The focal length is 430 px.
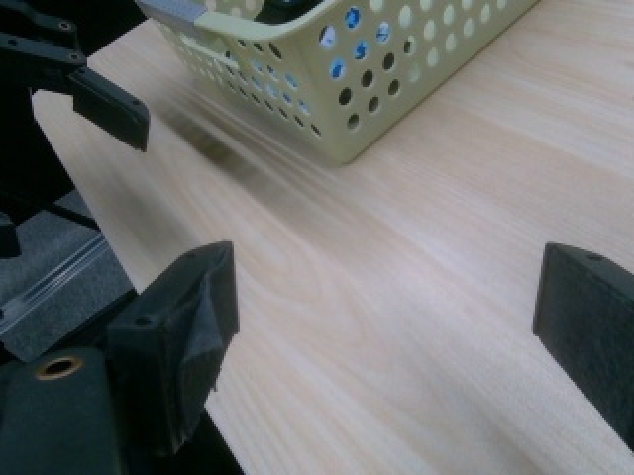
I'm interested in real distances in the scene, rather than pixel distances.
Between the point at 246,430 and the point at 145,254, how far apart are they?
0.124 metres

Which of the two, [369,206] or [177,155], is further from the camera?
[177,155]

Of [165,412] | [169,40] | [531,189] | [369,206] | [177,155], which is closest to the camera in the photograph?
[165,412]

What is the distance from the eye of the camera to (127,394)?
6.5 centimetres

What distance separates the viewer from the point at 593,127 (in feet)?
0.630

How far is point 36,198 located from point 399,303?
1.463 meters

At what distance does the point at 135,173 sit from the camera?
0.980ft

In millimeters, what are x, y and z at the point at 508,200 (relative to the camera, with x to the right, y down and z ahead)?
(85, -16, 186)

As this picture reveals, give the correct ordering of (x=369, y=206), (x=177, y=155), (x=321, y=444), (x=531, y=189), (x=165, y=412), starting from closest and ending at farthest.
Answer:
(x=165, y=412) < (x=321, y=444) < (x=531, y=189) < (x=369, y=206) < (x=177, y=155)

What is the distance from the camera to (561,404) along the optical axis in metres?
0.134

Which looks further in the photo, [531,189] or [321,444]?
[531,189]

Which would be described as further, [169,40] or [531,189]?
[169,40]

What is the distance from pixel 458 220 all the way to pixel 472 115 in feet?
0.227

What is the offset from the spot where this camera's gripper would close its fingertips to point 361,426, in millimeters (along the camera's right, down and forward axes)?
(0, 61, 41)

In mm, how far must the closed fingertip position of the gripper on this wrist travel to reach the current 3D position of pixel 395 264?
78

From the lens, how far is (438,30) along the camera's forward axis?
21.8 cm

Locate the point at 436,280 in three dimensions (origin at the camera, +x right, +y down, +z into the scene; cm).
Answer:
(5.0, 1.8, 17.6)

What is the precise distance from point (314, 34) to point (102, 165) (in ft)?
0.706

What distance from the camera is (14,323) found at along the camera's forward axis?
1.284 metres

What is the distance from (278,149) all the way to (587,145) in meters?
0.164

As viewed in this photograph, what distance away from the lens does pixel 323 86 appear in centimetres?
19.3

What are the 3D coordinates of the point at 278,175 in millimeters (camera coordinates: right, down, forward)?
(-22, -36, 248)

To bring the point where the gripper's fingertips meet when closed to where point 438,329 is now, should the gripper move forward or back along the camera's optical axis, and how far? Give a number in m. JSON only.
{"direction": "forward", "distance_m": 0.052}

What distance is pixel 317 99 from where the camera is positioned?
197 millimetres

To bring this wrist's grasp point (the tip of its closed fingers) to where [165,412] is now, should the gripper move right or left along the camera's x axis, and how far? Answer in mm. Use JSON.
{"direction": "left", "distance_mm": 39}

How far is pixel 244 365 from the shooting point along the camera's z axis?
0.604ft

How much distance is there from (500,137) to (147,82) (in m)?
0.299
